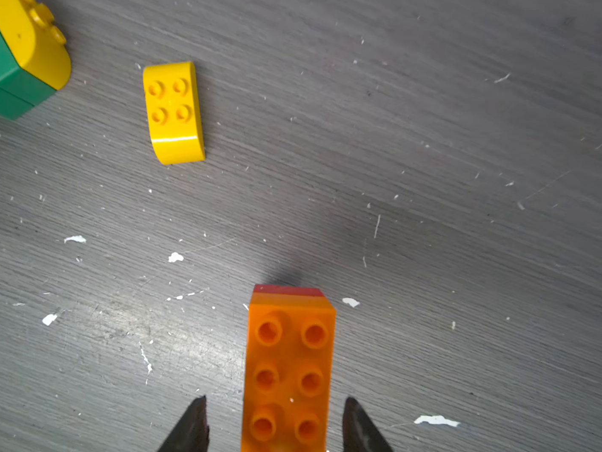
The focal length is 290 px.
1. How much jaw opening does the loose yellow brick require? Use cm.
3.3
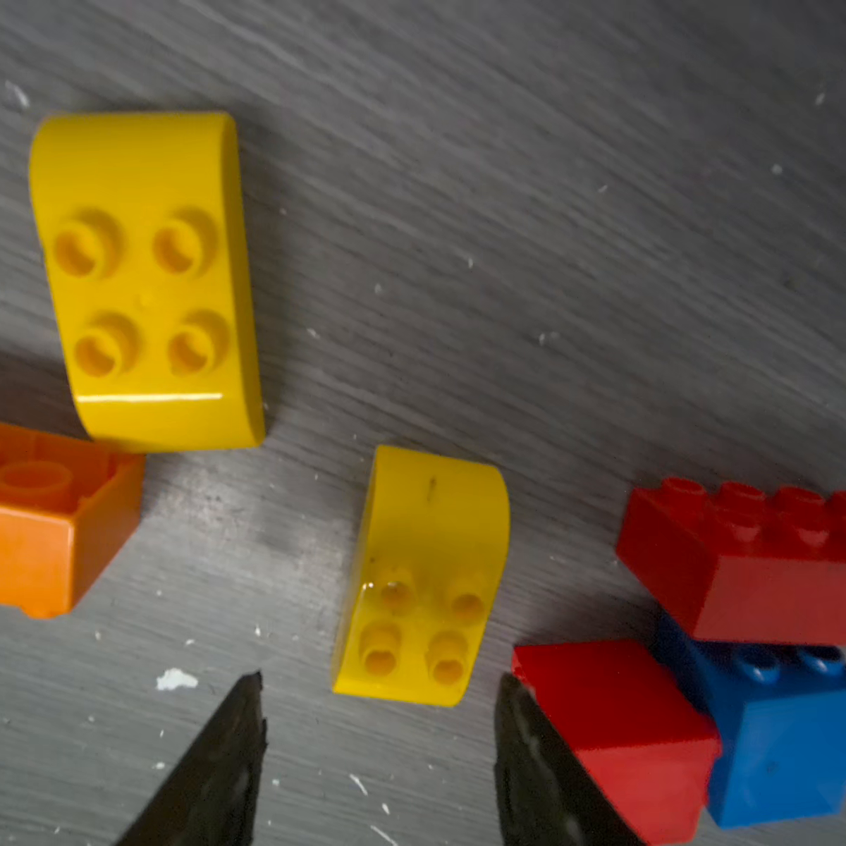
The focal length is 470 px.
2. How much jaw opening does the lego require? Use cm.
3.3
